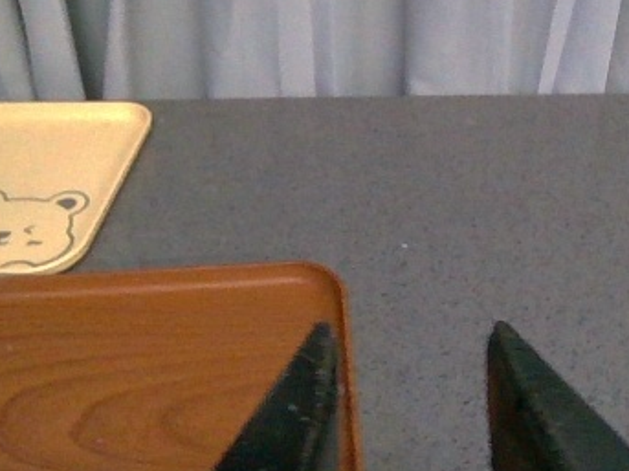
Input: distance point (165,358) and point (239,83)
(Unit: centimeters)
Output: 31.9 centimeters
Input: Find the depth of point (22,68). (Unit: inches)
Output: 27.1 inches
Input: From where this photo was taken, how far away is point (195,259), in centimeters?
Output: 50.5 centimeters
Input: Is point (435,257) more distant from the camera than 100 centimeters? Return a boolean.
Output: false
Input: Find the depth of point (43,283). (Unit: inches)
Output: 18.9 inches
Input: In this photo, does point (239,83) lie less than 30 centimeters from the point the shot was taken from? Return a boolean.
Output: false
